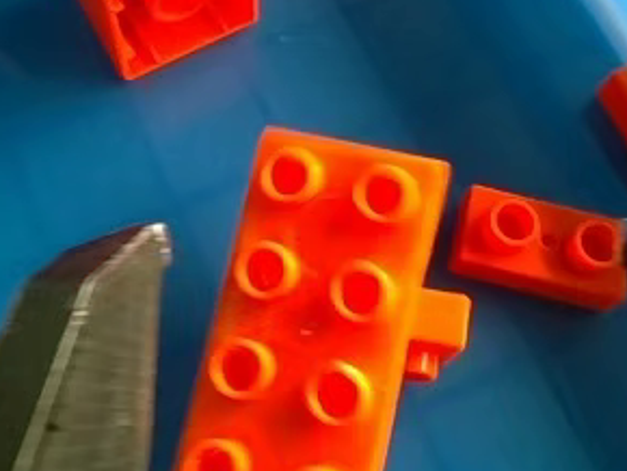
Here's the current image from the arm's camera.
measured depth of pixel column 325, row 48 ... 17.8 cm
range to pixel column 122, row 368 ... 8.1 cm
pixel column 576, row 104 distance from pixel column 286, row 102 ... 6.1 cm
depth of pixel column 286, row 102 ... 17.3 cm
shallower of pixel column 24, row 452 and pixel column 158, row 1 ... pixel column 24, row 452
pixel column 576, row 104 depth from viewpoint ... 17.9 cm
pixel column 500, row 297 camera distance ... 16.2 cm
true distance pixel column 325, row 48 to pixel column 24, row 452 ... 13.0 cm
